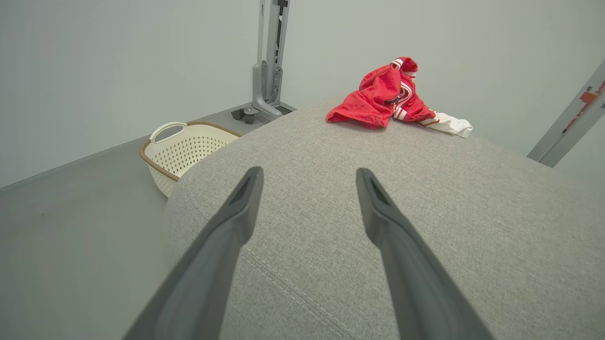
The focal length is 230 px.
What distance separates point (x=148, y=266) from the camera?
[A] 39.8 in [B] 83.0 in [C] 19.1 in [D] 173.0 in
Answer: C
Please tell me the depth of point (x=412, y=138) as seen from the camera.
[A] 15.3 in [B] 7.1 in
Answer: A
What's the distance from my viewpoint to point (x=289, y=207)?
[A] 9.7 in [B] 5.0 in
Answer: A
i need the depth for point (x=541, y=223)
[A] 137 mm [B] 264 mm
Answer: B
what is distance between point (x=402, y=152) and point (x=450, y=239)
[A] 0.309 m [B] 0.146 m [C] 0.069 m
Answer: B
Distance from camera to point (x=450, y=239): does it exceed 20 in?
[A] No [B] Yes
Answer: A
